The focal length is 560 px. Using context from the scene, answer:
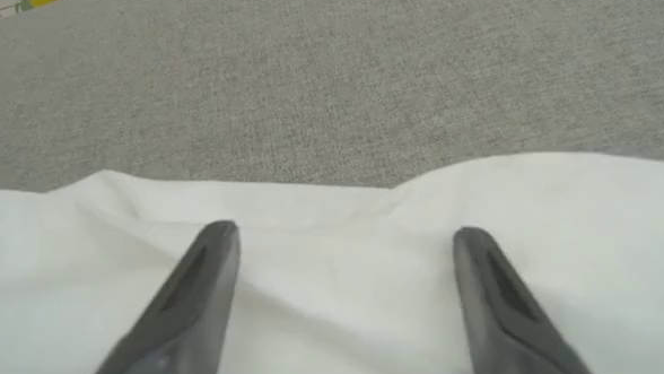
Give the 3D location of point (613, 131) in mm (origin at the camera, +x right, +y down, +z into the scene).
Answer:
(73, -14, 145)

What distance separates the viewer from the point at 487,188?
0.404 feet

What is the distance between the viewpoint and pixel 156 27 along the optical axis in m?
0.240

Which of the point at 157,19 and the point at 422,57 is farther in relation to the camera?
the point at 157,19

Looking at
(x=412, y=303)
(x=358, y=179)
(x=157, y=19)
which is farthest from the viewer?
(x=157, y=19)

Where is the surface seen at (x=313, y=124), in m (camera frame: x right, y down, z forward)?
(-0.005, -0.019, 0.169)

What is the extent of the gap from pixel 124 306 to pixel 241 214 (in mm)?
37

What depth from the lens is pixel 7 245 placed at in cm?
14.5

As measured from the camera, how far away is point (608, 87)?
0.157m

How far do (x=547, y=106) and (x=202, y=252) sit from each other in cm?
10.6

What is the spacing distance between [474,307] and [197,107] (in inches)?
5.05

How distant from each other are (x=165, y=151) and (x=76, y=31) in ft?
0.406

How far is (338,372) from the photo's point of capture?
0.323 feet

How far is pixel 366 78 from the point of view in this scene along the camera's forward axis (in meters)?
0.179

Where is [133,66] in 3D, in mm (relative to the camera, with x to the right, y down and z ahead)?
(-78, -48, 219)

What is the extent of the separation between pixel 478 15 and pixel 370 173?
80mm

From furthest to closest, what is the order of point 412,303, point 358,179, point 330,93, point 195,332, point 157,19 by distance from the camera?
point 157,19
point 330,93
point 358,179
point 412,303
point 195,332

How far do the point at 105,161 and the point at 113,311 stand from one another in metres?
0.077

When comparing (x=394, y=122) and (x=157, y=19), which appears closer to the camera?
(x=394, y=122)

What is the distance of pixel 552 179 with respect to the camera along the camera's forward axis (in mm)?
122

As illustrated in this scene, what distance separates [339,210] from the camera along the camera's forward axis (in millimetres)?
135

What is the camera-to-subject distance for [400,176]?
14.7 cm

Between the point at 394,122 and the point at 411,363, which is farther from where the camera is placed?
the point at 394,122
